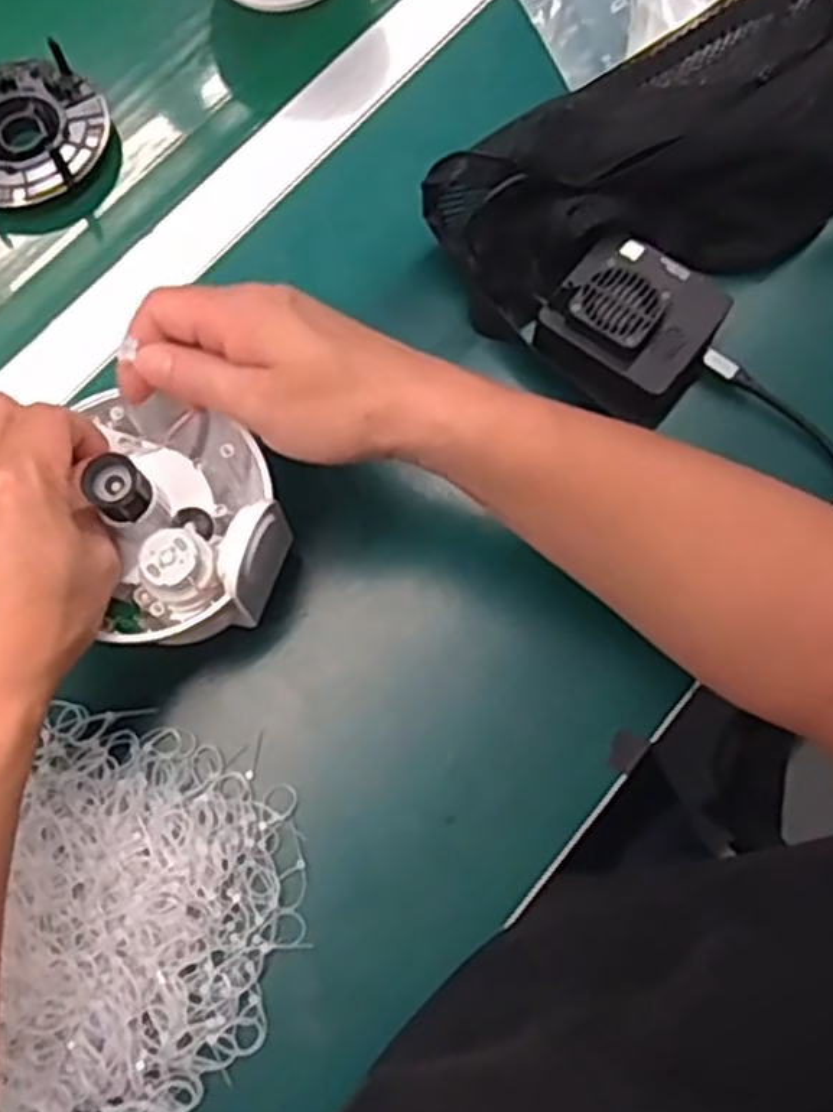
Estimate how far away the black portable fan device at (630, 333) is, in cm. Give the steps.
Opposite edges: (685, 267), (582, 395)
True size ≈ 8.6 cm
Size in pixels = √((685 − 582)² + (395 − 267)²) = 164 px
Focal length ≈ 950 px
Distance = focal length × true size ÷ size in pixels = 950 × 8.6 ÷ 164 = 49.8 cm
